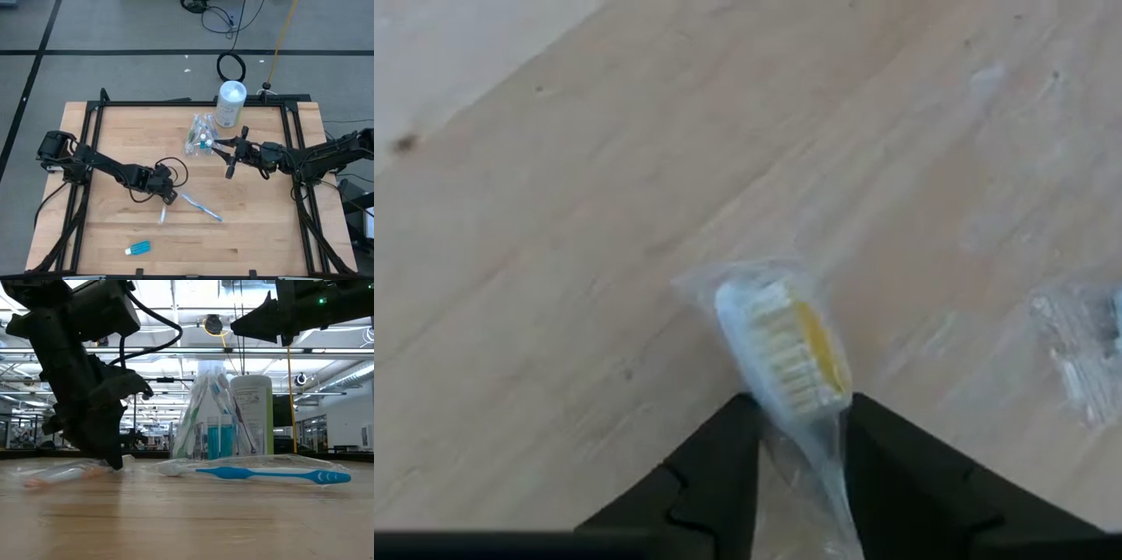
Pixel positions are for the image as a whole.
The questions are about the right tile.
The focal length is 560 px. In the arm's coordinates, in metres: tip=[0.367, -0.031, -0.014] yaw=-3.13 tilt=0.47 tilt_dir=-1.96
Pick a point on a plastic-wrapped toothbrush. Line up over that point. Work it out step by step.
Plastic-wrapped toothbrush: pixel (780, 344)
Spot straight below the gripper: (794, 411)
Error right in the image ≈ -0.007 m
Error up in the image ≈ 0.012 m
Image right, in the arm's axes = (cos(yaw), sin(yaw)) = (cos(-3.13), sin(-3.13)) = (-1.000, -0.012)
Image up, in the arm's axes = (-sin(yaw), cos(yaw)) = (0.012, -1.000)
Move = error right · image right + error up · image up = -0.007 · (-1.000, -0.012) + 0.012 · (0.012, -1.000) = (0.007, -0.012) m
Goal = tip + move = (0.367, -0.031) + (0.007, -0.012) = (0.374, -0.043) m
Distance to move = √(0.007² + (-0.012)²) = 0.014 m
Lined up already (within 0.02 m)? 0.014 < 0.02, so yes
